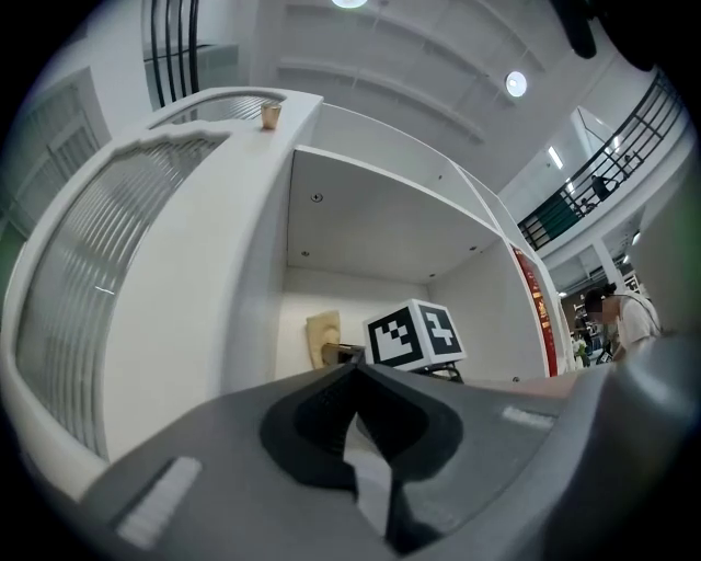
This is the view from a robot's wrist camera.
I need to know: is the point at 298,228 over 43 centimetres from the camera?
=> No.
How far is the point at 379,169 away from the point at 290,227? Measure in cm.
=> 15.1 centimetres.
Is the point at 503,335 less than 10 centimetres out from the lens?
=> No.
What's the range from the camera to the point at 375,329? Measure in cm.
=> 16.6 centimetres.
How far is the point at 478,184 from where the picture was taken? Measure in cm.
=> 44.5 centimetres.
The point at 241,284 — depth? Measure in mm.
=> 70 millimetres.
